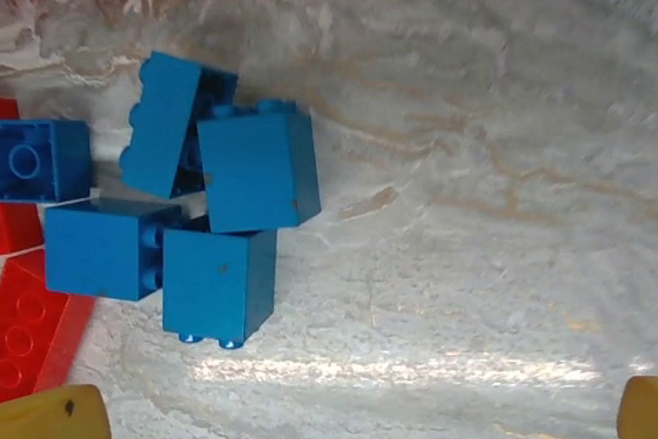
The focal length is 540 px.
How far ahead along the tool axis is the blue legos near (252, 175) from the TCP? 0.097 metres
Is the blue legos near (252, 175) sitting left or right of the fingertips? Left
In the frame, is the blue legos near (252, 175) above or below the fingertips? Above
